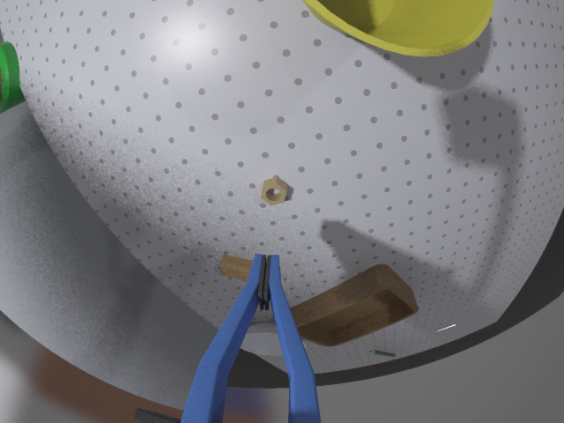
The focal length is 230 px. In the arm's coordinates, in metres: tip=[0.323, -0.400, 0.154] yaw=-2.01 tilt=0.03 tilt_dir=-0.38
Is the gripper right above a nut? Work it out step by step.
Nut: pixel (273, 196)
Where the gripper would land: (274, 201)
Gap right in the image ≈ 0.000 m
Gap up in the image ≈ 0.001 m
Image right, in the arm's axes = (cos(yaw), sin(yaw)) = (cos(-2.01), sin(-2.01)) = (-0.425, -0.905)
Image up, in the arm's axes = (-sin(yaw), cos(yaw)) = (0.905, -0.425)
Move = gap right × image right + gap up × image up = 0.000 × (-0.425, -0.905) + 0.001 × (0.905, -0.425) = (0.001, 0.000) m
Goal = tip + move = (0.323, -0.400) + (0.001, 0.000) = (0.324, -0.400) m
Distance to move = √(0.001² + 0.000²) = 0.001 m
Lined up (within 0.02 m)? 0.001 < 0.02, so yes
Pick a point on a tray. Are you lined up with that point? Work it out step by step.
Tray: pixel (358, 314)
Where the gripper would land: (274, 201)
Gap right in the image ≈ 0.128 m
Gap up in the image ≈ -0.208 m
Image right, in the arm's axes = (cos(yaw), sin(yaw)) = (cos(-2.01), sin(-2.01)) = (-0.425, -0.905)
Image up, in the arm's axes = (-sin(yaw), cos(yaw)) = (0.905, -0.425)
Move = gap right × image right + gap up × image up = 0.128 × (-0.425, -0.905) + (-0.208) × (0.905, -0.425) = (-0.243, -0.027) m
Goal = tip + move = (0.323, -0.400) + (-0.243, -0.027) = (0.080, -0.427) m
Distance to move = √((-0.243)² + (-0.027)²) = 0.244 m
Lined up (within 0.02 m)? 0.244 ≥ 0.02, so no
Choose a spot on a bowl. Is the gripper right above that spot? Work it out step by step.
Bowl: pixel (263, 341)
Where the gripper would land: (274, 201)
Gap right in the image ≈ -0.020 m
Gap up in the image ≈ -0.311 m
Image right, in the arm's axes = (cos(yaw), sin(yaw)) = (cos(-2.01), sin(-2.01)) = (-0.425, -0.905)
Image up, in the arm's axes = (-sin(yaw), cos(yaw)) = (0.905, -0.425)
Move = gap right × image right + gap up × image up = -0.020 × (-0.425, -0.905) + (-0.311) × (0.905, -0.425) = (-0.273, 0.150) m
Goal = tip + move = (0.323, -0.400) + (-0.273, 0.150) = (0.050, -0.250) m
Distance to move = √((-0.273)² + 0.150²) = 0.311 m
Lined up (within 0.02 m)? 0.311 ≥ 0.02, so no
